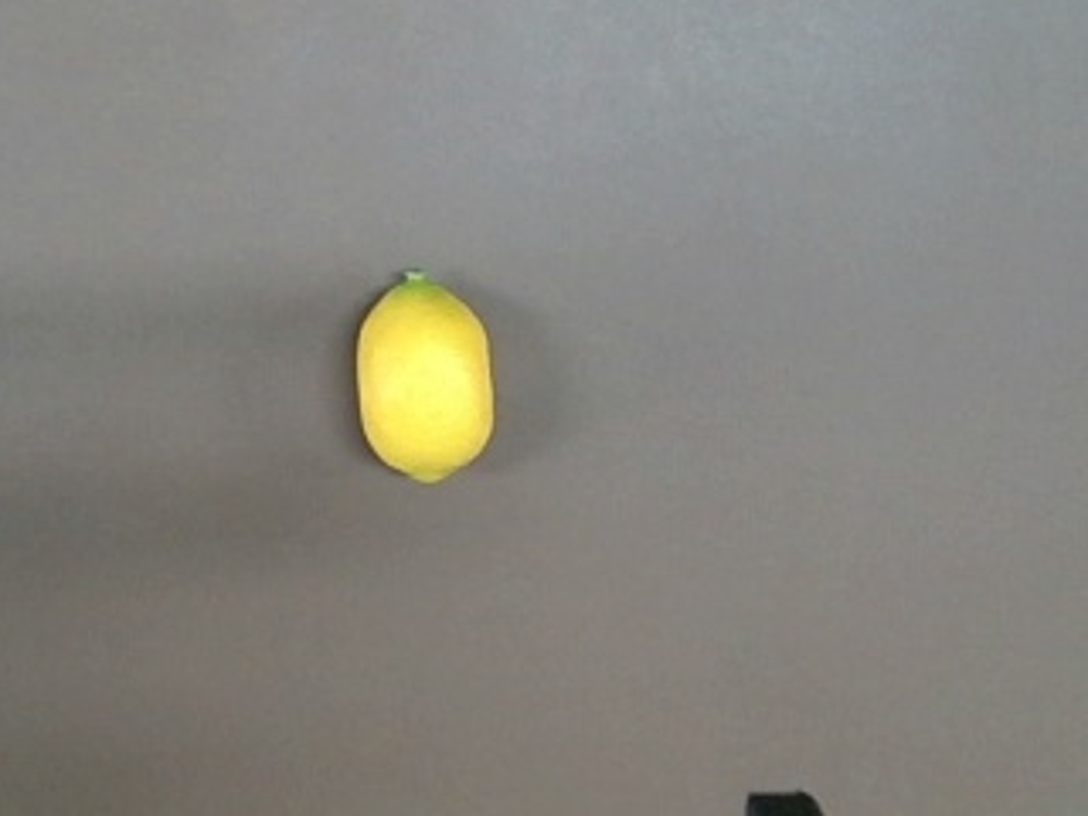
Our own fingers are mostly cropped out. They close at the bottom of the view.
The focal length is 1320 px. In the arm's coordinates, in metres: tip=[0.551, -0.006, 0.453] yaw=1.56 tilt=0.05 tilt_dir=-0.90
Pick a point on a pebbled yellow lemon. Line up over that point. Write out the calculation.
Pebbled yellow lemon: pixel (423, 345)
Where the gripper would land: (450, 339)
Offset right in the picture ≈ -0.011 m
Offset up in the picture ≈ -0.002 m
Picture right, in the arm's axes = (cos(yaw), sin(yaw)) = (cos(1.56), sin(1.56)) = (0.011, 1.000)
Picture up, in the arm's axes = (-sin(yaw), cos(yaw)) = (-1.000, 0.011)
Move = offset right × picture right + offset up × picture up = -0.011 × (0.011, 1.000) + (-0.002) × (-1.000, 0.011) = (0.002, -0.011) m
Goal = tip + move = (0.551, -0.006) + (0.002, -0.011) = (0.553, -0.017) m
Length of the move = √(0.002² + (-0.011)²) = 0.011 m
Lined up already (within 0.02 m)? 0.011 < 0.02, so yes
